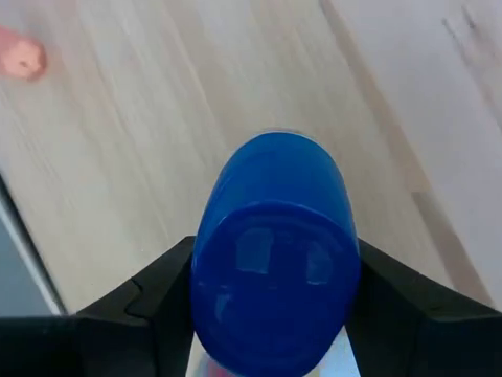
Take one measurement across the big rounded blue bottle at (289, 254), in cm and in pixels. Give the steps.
Physical size ≈ 3.7 cm
Edge pixels: (194, 254), (358, 254)
Apparent size = 358 - 194 = 164 px
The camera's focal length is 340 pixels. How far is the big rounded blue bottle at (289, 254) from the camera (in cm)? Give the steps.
Depth = focal length * physical size / apparent size = 340 * 3.7 / 164 = 7.7 cm
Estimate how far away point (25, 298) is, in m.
1.291
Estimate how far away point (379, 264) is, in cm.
8.0
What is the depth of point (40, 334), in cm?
3.5
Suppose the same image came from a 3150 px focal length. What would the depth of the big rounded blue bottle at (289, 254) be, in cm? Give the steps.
Depth = focal length * physical size / apparent size = 3150 * 3.7 / 164 = 71.1 cm
